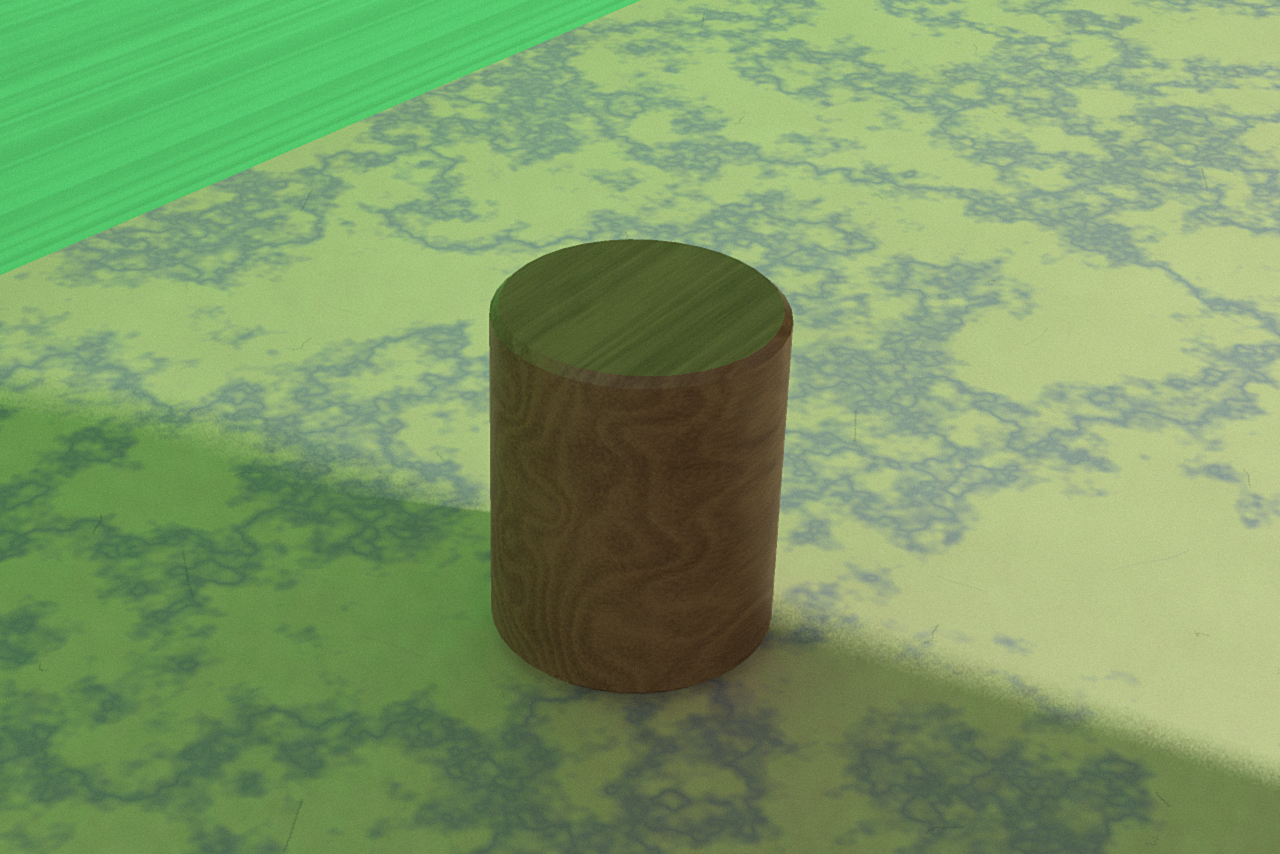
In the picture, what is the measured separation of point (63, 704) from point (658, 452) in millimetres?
105

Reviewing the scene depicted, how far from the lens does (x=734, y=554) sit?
0.358 metres

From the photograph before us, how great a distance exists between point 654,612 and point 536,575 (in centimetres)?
2.0

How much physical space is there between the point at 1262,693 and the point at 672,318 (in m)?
0.117

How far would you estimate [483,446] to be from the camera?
43.0 cm

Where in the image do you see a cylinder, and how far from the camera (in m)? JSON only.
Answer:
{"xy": [636, 462], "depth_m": 0.341}

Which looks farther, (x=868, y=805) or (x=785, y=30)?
(x=785, y=30)

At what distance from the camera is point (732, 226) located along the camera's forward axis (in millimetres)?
513

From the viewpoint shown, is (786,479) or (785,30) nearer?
(786,479)

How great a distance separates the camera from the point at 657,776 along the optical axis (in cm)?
34.9

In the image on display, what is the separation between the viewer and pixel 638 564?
0.351 meters

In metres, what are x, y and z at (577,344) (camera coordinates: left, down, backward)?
(0.010, -0.013, -0.343)

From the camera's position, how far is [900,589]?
394 mm

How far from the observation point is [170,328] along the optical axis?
0.465 m

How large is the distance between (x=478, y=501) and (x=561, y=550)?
0.205 feet

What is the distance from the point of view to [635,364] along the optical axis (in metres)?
0.338

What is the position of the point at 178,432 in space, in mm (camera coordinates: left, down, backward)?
(88, 1, -431)

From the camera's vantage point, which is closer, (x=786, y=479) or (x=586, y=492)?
(x=586, y=492)
